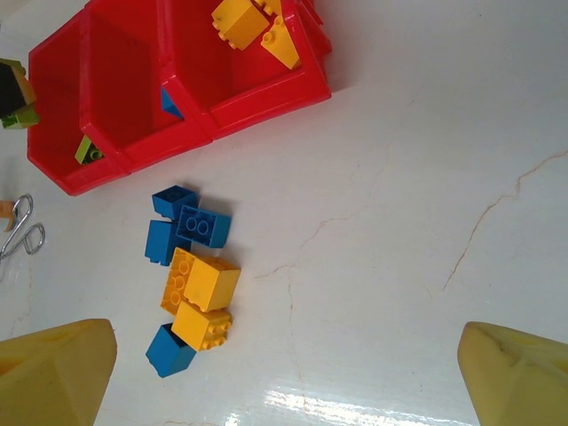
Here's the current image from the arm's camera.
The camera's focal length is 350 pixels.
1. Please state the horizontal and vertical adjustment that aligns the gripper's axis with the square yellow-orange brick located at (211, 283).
It's 2.6 inches left and 4.7 inches down in the gripper's frame.
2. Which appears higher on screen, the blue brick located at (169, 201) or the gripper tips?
In the shot, the blue brick located at (169, 201) appears higher than the gripper tips.
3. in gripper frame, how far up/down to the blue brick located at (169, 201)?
For the arm to point straight at the blue brick located at (169, 201), its up/down shift in the end effector's frame is 2.8 inches down.
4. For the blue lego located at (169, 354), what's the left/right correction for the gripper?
4.3 inches left, roughly.
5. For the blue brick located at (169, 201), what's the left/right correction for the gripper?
4.5 inches left, roughly.
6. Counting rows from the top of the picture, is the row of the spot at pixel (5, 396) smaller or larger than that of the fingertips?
The row number is larger for the spot at pixel (5, 396).
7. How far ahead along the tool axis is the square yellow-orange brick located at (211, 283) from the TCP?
6.9 inches along the approach axis.
